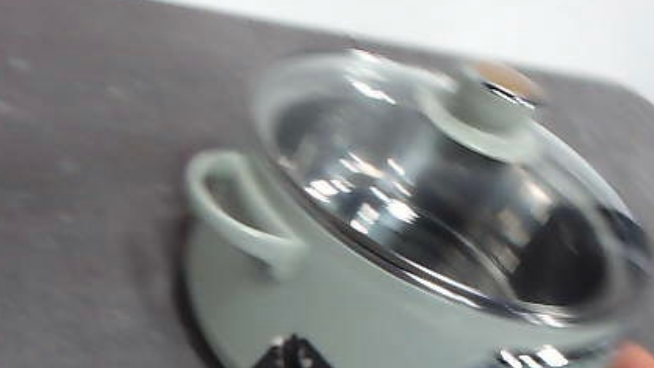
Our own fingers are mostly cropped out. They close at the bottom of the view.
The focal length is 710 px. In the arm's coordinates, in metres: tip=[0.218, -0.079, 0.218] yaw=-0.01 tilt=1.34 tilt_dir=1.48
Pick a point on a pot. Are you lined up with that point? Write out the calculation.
Pot: pixel (402, 223)
Where the gripper would land, going straight down: below the picture
Gap right in the picture ≈ 0.137 m
Gap up in the picture ≈ 0.320 m
Picture right, in the arm's axes = (cos(yaw), sin(yaw)) = (cos(-0.01), sin(-0.01)) = (1.000, -0.010)
Picture up, in the arm's axes = (-sin(yaw), cos(yaw)) = (0.010, 1.000)
Move = gap right × picture right + gap up × picture up = 0.137 × (1.000, -0.010) + 0.320 × (0.010, 1.000) = (0.140, 0.319) m
Target = tip + move = (0.218, -0.079) + (0.140, 0.319) = (0.358, 0.240) m
Length of the move = √(0.140² + 0.319²) = 0.348 m
Lined up (within 0.02 m)? 0.348 ≥ 0.02, so no
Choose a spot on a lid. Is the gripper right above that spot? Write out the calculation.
Lid: pixel (546, 234)
Where the gripper would land, going straight down: below the picture
Gap right in the picture ≈ 0.215 m
Gap up in the picture ≈ 0.285 m
Picture right, in the arm's axes = (cos(yaw), sin(yaw)) = (cos(-0.01), sin(-0.01)) = (1.000, -0.010)
Picture up, in the arm's axes = (-sin(yaw), cos(yaw)) = (0.010, 1.000)
Move = gap right × picture right + gap up × picture up = 0.215 × (1.000, -0.010) + 0.285 × (0.010, 1.000) = (0.218, 0.283) m
Target = tip + move = (0.218, -0.079) + (0.218, 0.283) = (0.436, 0.204) m
Length of the move = √(0.218² + 0.283²) = 0.357 m
Lined up (within 0.02 m)? 0.357 ≥ 0.02, so no
